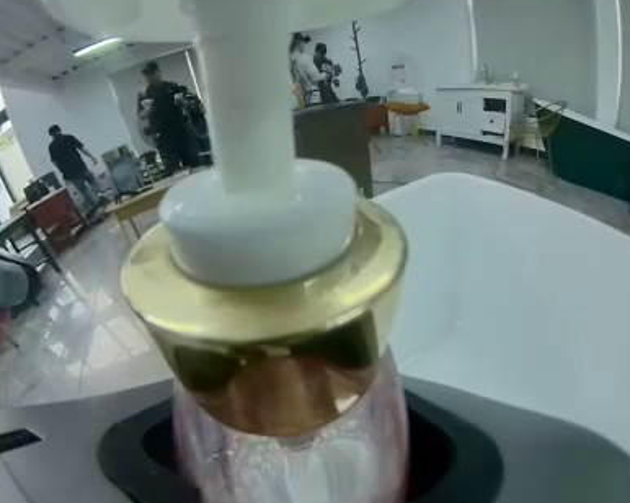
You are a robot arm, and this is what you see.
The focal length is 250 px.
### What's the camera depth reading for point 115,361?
Roughly 1015 mm.

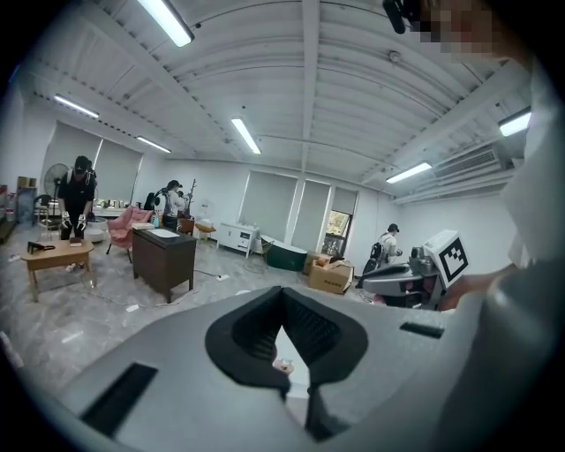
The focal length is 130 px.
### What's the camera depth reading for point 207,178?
Roughly 4238 mm.

